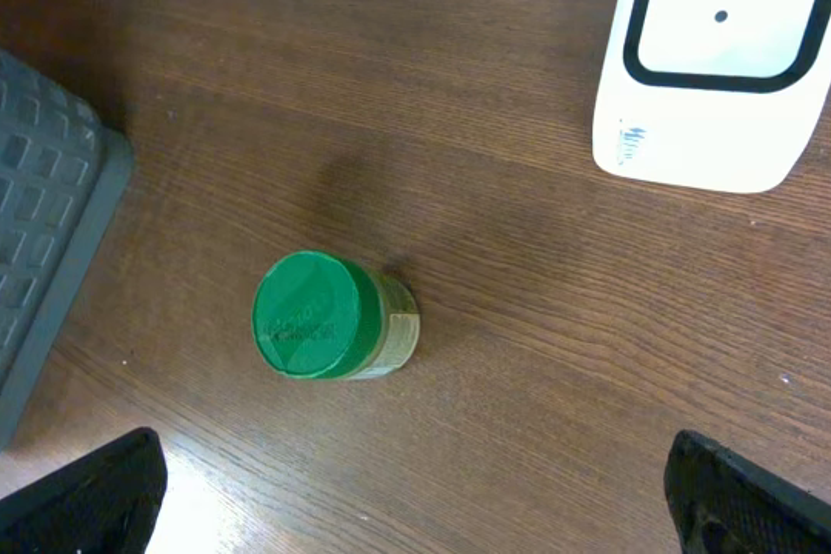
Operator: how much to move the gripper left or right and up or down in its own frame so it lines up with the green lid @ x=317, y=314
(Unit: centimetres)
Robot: Left by 4.7 centimetres, down by 5.2 centimetres.
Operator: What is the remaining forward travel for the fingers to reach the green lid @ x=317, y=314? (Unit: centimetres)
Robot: 14.9 centimetres.
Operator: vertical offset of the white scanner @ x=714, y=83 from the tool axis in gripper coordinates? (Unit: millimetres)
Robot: Up by 58 millimetres.
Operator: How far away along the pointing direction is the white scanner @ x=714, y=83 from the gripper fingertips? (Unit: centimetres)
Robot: 16.1 centimetres.
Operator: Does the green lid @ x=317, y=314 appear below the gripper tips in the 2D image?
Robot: No.
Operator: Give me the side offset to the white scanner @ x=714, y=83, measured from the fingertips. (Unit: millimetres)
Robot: Right by 132 millimetres.
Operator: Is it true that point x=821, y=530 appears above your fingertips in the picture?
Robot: No.
